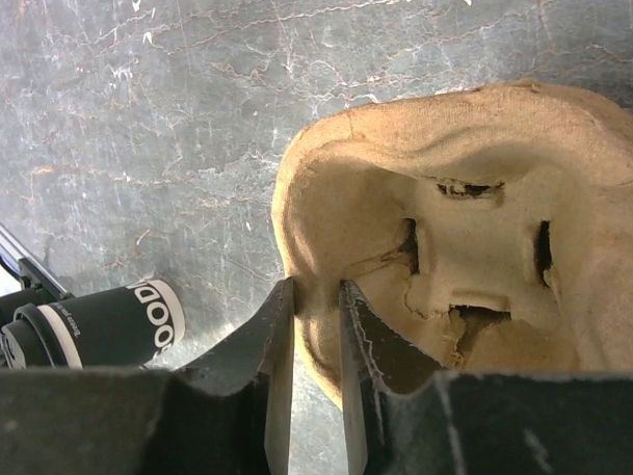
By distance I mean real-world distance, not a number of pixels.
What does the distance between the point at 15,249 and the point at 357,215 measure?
74.6cm

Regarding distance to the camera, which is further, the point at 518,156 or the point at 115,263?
the point at 115,263

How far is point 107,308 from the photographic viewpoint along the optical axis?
355 millimetres

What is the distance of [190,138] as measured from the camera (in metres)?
0.324

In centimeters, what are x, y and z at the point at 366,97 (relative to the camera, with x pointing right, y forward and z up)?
(2.4, 21.9, 6.9)

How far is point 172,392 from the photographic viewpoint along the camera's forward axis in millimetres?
36

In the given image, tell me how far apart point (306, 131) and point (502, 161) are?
54mm

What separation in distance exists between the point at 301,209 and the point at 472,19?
0.109 m

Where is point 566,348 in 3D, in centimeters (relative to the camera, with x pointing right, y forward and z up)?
(7.6, 13.4, -3.4)

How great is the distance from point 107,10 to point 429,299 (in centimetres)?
34.7

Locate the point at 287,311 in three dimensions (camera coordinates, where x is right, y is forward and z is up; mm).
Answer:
(-7, 115, -19)

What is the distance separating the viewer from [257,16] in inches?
9.93

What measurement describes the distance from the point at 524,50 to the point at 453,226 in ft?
0.244

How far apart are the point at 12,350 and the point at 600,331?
14.65 inches

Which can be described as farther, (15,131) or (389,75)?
(15,131)

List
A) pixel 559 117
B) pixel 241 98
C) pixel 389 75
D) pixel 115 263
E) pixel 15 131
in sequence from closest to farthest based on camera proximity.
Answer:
pixel 559 117
pixel 389 75
pixel 241 98
pixel 115 263
pixel 15 131

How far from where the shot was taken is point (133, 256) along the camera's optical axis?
436 mm

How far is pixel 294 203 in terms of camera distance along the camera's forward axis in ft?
0.452

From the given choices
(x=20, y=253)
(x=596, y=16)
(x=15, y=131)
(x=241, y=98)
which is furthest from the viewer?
(x=20, y=253)

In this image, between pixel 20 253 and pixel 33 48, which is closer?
pixel 33 48

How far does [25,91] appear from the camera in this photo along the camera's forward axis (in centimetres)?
52.0

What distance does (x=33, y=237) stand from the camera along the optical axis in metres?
0.638

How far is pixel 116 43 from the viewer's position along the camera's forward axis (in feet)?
1.176
